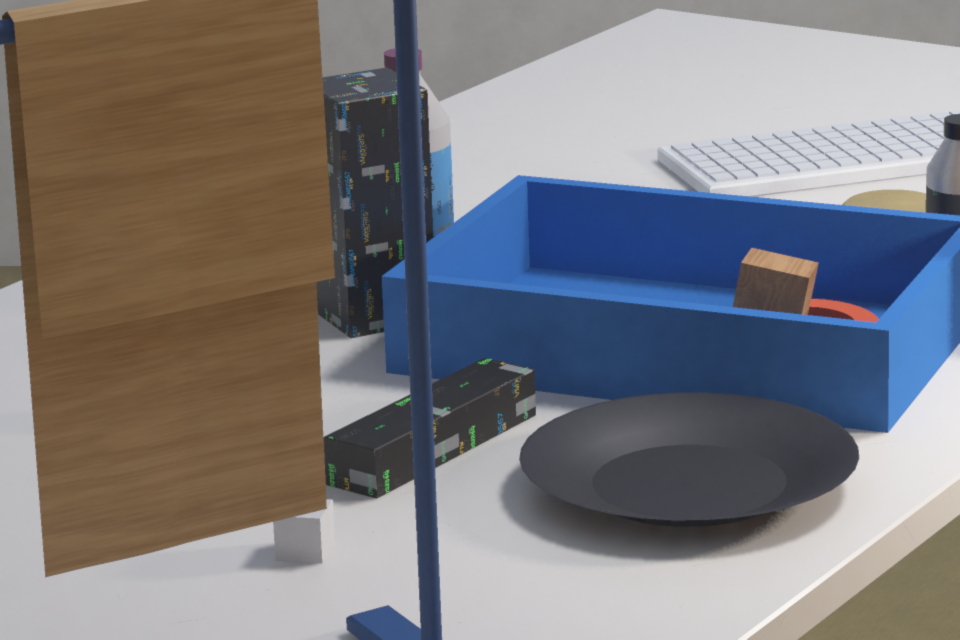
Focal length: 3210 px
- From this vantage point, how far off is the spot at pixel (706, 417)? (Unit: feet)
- 7.2 ft
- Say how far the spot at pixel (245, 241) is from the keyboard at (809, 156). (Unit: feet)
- 3.7 ft
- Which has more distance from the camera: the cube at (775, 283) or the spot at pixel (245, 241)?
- the cube at (775, 283)
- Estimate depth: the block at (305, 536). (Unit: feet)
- 6.6 ft
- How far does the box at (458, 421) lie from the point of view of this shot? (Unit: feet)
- 7.2 ft
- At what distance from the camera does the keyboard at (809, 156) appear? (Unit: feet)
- 9.1 ft
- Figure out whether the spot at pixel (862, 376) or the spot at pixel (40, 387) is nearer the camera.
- the spot at pixel (40, 387)
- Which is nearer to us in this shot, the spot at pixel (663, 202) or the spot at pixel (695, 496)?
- the spot at pixel (695, 496)
